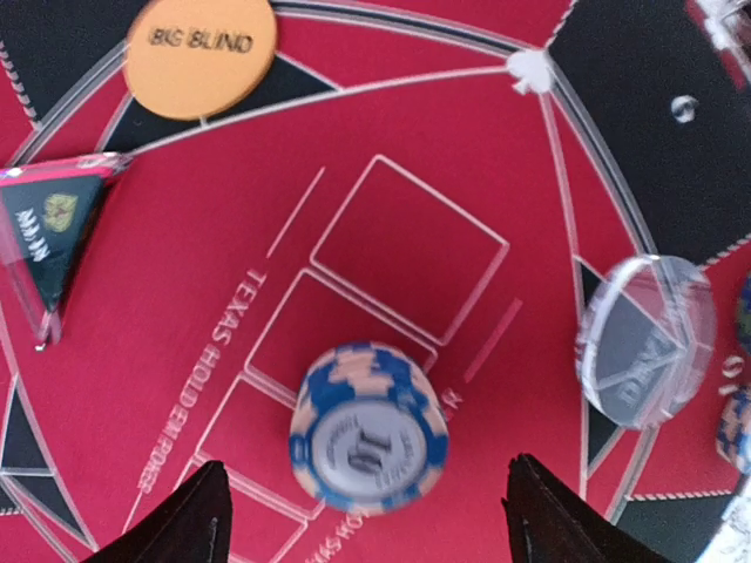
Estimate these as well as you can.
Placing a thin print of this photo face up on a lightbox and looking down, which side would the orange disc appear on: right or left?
Left
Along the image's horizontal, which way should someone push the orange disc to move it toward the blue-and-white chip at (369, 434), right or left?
Right
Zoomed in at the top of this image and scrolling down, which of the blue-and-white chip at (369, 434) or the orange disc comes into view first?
The orange disc
